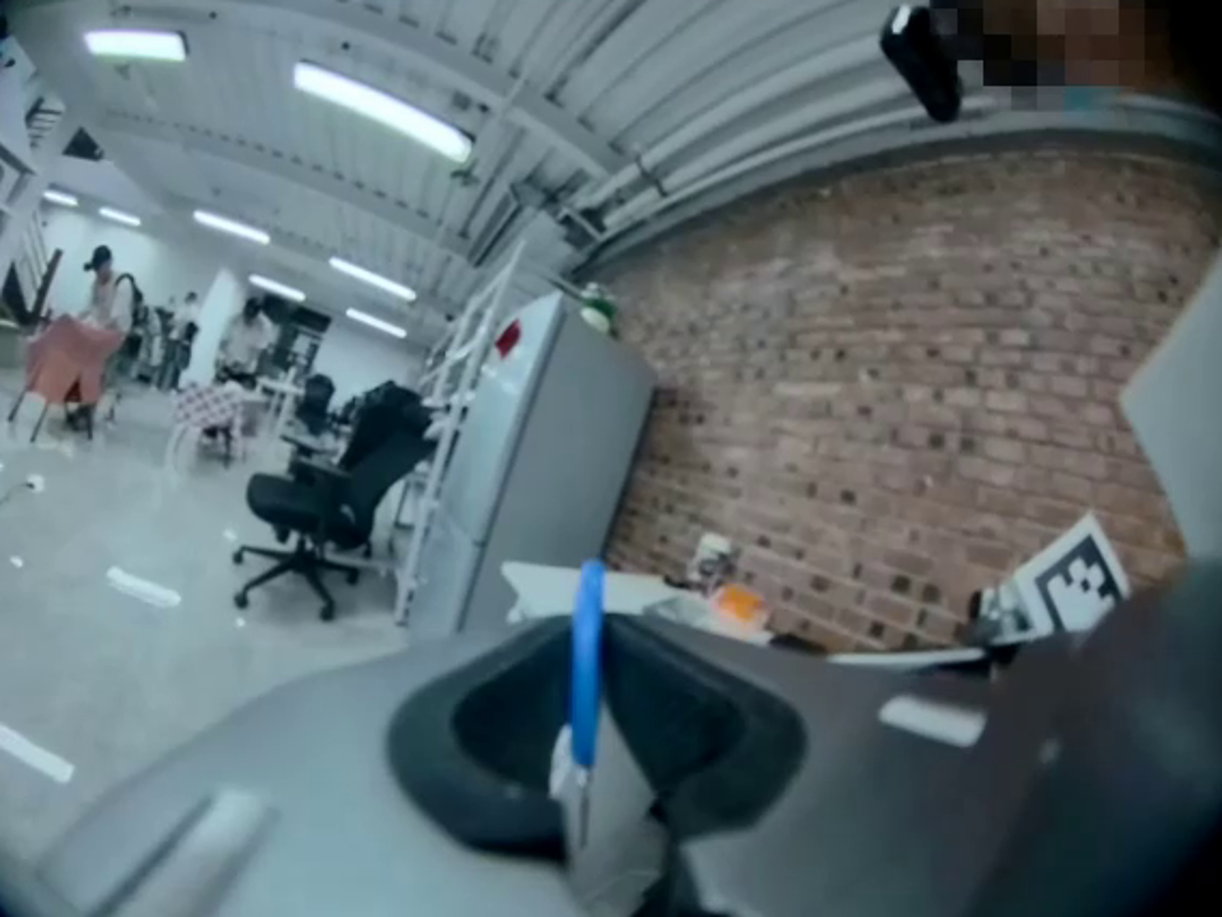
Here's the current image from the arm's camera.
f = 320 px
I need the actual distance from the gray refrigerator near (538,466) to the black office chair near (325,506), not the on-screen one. 93.5 centimeters
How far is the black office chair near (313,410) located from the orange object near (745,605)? 525.4 centimeters
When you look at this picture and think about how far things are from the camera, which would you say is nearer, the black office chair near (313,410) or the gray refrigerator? The gray refrigerator
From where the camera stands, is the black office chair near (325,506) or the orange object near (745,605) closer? The orange object
